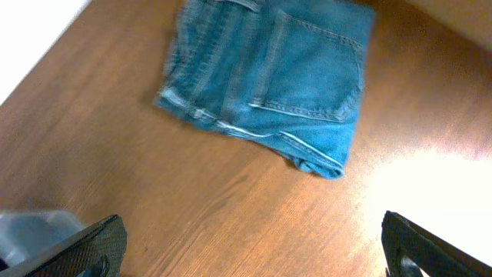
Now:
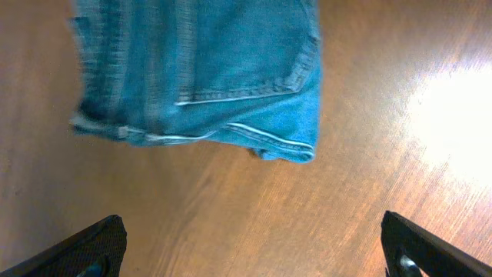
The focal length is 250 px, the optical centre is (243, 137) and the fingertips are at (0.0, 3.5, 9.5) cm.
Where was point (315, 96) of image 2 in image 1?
[352, 129]
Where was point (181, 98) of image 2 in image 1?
[254, 102]
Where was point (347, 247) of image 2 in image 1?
[350, 264]
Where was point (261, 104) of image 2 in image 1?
[312, 124]
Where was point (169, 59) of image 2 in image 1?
[252, 71]
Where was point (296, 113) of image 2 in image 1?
[336, 137]
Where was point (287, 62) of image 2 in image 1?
[337, 99]
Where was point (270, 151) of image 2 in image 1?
[310, 161]
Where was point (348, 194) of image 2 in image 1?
[358, 216]
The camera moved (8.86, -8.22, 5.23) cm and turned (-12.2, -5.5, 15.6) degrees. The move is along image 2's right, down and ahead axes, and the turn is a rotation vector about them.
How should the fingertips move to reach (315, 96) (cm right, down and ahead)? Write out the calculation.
Same point in image 1: (352, 129)
Lens distortion: small
Without the rotation = (352, 129) rotated by (12.2, 5.5, -15.6) degrees = (373, 38)
Disparity in x = 373 - 315 = 58 px
Pixels from centre = 373 - 243 = 130 px
Depth = (focal length * move right - pixels from centre * move ahead) / disparity = (250 * 8.86 - 130 * 5.23) / 58 = (2215 - 679.9) / 58 = 1535.1 / 58 = 26.5 cm
Right of the camera = (x - centre x) * depth / focal length = (315 - 243) * 26.5 / 250 = 7.6 cm
Down from the camera = (y - centre y) * depth / focal length = (96 - 137) * 26.5 / 250 = -4.3 cm
Offset = (right, down, depth) - fingertips = (7.6, -4.3, 26.5) - (0.0, 3.5, 9.5) = (7.6, -7.8, 17.0) cm
Between the fingers? no
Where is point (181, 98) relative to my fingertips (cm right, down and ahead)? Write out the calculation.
Same point in image 1: (254, 102)
Lens distortion: small
Without the rotation = (254, 102) rotated by (12.2, 5.5, -15.6) degrees = (261, 40)
Disparity in x = 261 - 181 = 80 px
Pixels from centre = 261 - 243 = 18 px
Depth = (focal length * move right - pixels from centre * move ahead) / disparity = (250 * 8.86 - 18 * 5.23) / 80 = (2215 - 94.14) / 80 = 2120.86 / 80 = 26.5 cm
Right of the camera = (x - centre x) * depth / focal length = (181 - 243) * 26.5 / 250 = -6.6 cm
Down from the camera = (y - centre y) * depth / focal length = (98 - 137) * 26.5 / 250 = -4.1 cm
Offset = (right, down, depth) - fingertips = (-6.6, -4.1, 26.5) - (0.0, 3.5, 9.5) = (-6.6, -7.6, 17.0) cm
Between the fingers? no
